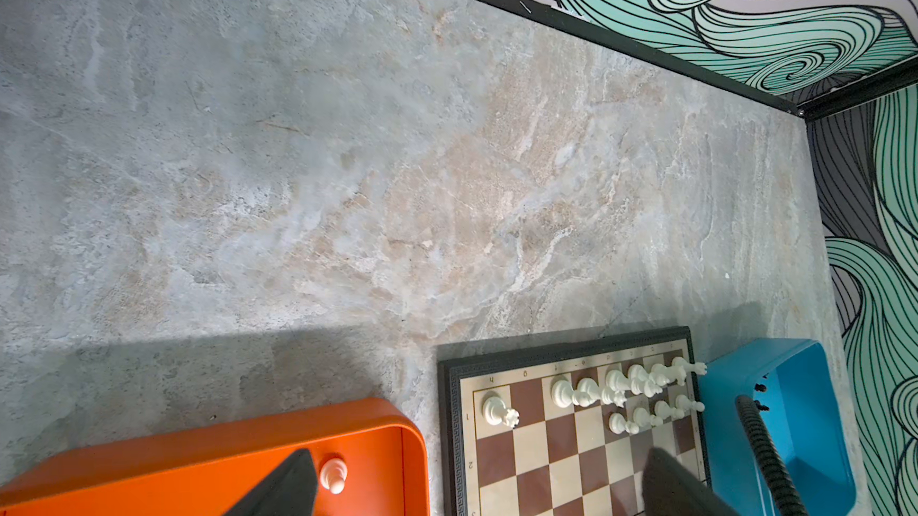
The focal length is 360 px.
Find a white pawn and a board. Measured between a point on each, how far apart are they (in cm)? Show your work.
White pawn: pixel (498, 415), depth ≈ 25.1 cm
Board: pixel (544, 505), depth ≈ 27.6 cm
Gap across the image ≈ 8.4 cm
Depth gap = 27.6 − 25.1 = 2.5 cm
Distance = √(gap across the image² + depth gap²) = √(8.4² + 2.5²) = 8.8 cm
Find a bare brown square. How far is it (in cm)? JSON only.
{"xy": [494, 447], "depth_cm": 26.3}
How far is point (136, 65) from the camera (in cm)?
20.7
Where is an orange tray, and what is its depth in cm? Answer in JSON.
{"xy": [117, 503], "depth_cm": 17.8}
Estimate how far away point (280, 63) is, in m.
0.243
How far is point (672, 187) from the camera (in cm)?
43.0
